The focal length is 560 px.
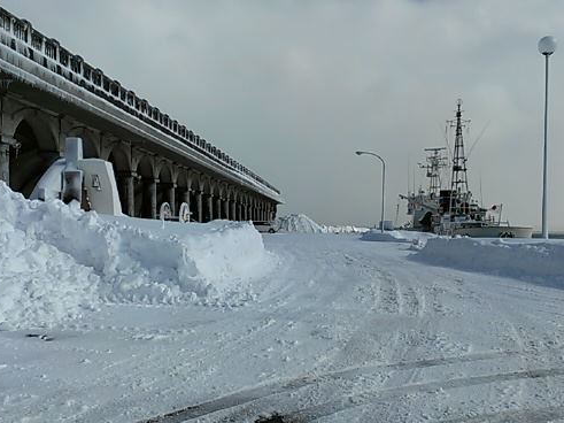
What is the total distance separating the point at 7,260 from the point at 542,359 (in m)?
7.51

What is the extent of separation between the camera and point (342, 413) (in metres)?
4.50

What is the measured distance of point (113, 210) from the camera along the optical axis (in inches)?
684

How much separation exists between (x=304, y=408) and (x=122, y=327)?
3672mm

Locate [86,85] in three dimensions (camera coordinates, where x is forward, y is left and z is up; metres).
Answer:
(26.27, 9.30, 5.99)

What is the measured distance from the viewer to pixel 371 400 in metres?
4.79

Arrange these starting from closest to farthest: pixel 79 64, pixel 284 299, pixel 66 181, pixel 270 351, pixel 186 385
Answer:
pixel 186 385 → pixel 270 351 → pixel 284 299 → pixel 66 181 → pixel 79 64

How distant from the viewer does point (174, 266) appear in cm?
1031

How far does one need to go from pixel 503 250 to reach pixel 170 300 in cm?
1164

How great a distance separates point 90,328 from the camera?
287 inches

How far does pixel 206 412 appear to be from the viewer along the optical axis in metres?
4.48

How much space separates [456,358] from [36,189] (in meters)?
13.0

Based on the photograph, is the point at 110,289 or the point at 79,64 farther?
the point at 79,64

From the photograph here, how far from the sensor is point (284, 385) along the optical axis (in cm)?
520

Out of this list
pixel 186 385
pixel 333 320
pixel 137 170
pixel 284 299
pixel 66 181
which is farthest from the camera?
pixel 137 170

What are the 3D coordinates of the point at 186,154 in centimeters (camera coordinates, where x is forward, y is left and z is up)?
(4499, 773, 460)

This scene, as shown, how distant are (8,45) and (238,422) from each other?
19.6 m

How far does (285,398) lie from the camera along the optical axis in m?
4.86

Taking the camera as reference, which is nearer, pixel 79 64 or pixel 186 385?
pixel 186 385

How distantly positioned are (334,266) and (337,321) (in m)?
8.88

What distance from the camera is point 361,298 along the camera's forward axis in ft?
34.7

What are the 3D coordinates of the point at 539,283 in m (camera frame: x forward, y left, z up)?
(13.58, -6.13, -1.71)

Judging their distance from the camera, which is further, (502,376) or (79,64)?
(79,64)
